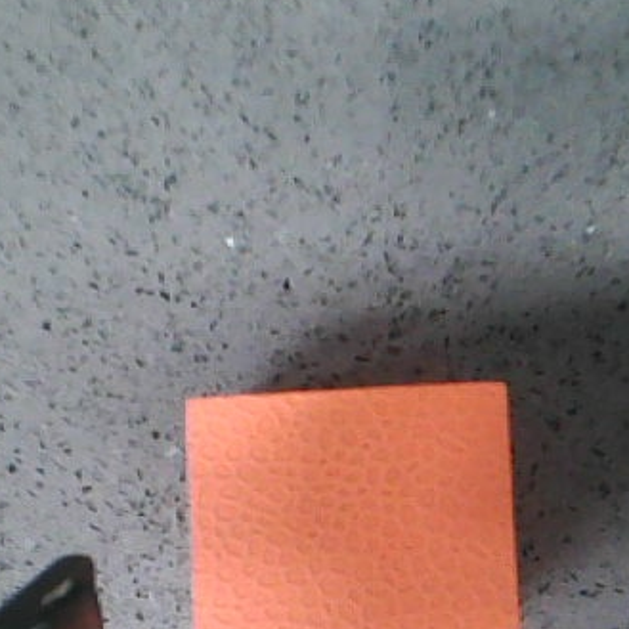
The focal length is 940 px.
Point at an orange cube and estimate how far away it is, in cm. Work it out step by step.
Location: (354, 513)
Endpoints: (194, 564), (515, 547)
Span in the image = sqrt((515 - 194)**2 + (564 - 547)**2) = 321 px
Physical span ~ 5.8 cm
Depth = focal length * physical span / span in the image = 940 * 5.8 / 321 = 17.0 cm
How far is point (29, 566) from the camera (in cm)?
23.0
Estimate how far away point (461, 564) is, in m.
0.172
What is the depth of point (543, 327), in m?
0.239
